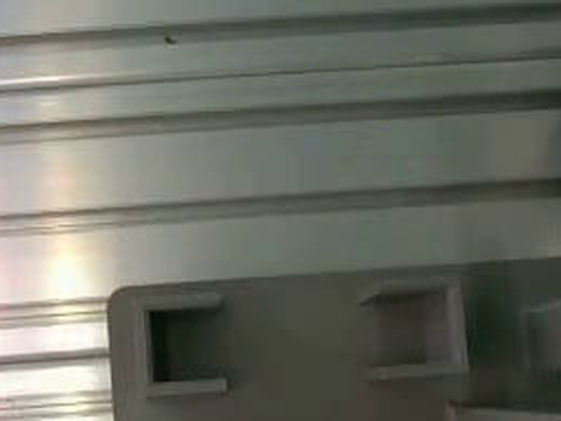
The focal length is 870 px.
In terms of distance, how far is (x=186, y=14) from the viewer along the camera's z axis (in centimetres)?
39.6

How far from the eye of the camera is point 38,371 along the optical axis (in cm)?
36.0

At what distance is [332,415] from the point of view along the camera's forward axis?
362 millimetres

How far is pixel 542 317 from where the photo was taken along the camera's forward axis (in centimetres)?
35.8

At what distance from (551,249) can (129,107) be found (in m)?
0.195

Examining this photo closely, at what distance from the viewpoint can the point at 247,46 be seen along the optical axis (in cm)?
39.6

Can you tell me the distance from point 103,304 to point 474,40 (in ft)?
0.665

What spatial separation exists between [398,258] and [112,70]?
150mm

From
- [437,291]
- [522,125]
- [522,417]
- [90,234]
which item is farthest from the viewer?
[522,125]

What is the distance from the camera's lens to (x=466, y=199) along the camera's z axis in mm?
393

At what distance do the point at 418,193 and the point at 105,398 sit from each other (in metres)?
0.164

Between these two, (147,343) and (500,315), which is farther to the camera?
(500,315)

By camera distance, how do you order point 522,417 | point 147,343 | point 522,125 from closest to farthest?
point 522,417 < point 147,343 < point 522,125

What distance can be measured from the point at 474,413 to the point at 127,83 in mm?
203

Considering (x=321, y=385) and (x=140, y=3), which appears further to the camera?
(x=140, y=3)

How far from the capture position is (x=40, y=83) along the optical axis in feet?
1.260

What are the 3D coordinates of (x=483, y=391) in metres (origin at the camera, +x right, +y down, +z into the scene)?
(0.087, 0.078, 0.371)

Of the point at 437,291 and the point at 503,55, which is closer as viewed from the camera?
the point at 437,291

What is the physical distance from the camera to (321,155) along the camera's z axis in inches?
15.34

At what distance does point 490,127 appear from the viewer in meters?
0.399

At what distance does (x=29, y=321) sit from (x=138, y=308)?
2.63 inches

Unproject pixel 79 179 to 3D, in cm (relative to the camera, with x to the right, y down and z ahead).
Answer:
(-8.8, -1.3, 37.7)

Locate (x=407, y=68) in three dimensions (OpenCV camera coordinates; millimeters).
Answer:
(55, -61, 401)
